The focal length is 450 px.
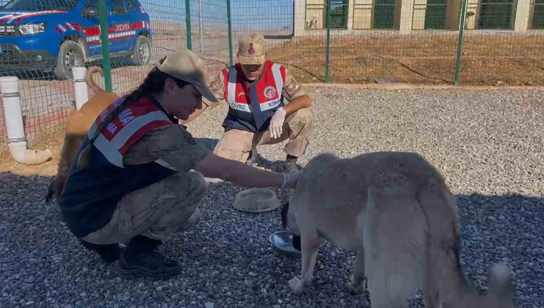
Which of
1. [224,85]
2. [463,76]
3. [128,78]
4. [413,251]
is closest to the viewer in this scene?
[413,251]

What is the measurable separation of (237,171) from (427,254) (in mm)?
1220

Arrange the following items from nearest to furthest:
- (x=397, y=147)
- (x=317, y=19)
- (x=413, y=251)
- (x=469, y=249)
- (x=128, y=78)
(x=413, y=251)
(x=469, y=249)
(x=397, y=147)
(x=128, y=78)
(x=317, y=19)

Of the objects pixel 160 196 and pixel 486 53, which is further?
pixel 486 53

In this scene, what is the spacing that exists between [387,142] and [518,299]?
4.07 metres

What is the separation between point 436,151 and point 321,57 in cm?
893

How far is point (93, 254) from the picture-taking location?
3703 mm

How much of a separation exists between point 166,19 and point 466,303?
839 centimetres

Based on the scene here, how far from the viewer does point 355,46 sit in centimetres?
1602

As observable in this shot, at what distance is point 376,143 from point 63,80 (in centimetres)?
524

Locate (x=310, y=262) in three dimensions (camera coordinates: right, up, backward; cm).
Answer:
(26, -74, -306)

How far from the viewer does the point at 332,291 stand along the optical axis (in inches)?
128

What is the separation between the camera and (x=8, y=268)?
351cm

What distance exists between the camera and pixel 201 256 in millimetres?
3691

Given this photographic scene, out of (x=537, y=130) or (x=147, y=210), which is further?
(x=537, y=130)

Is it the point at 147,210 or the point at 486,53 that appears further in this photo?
the point at 486,53

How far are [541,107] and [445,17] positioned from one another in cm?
1007

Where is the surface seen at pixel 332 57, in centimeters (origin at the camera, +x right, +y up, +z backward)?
(201, 323, -1513)

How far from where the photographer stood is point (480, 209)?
179 inches

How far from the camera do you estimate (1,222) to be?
13.9 feet

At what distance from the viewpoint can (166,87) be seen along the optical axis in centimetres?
292

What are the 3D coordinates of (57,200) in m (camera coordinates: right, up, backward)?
(-1.69, -0.37, -3.54)

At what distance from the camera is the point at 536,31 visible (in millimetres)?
16172
